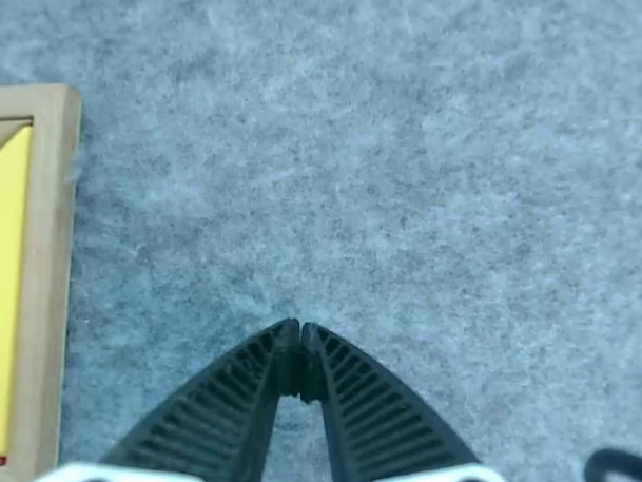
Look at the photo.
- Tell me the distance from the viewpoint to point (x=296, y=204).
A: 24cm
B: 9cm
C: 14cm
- C: 14cm
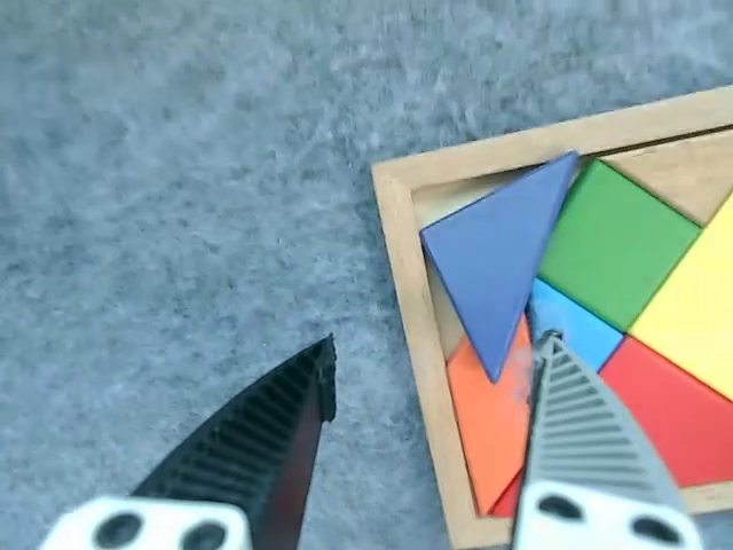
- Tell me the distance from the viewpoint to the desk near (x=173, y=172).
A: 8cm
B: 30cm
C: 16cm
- C: 16cm
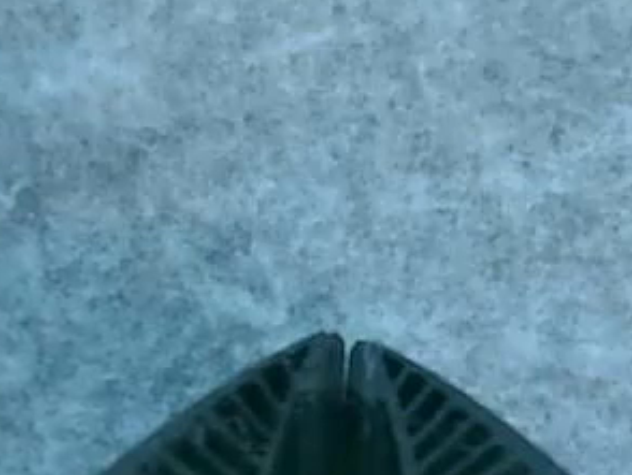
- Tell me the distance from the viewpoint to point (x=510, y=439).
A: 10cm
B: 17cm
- A: 10cm
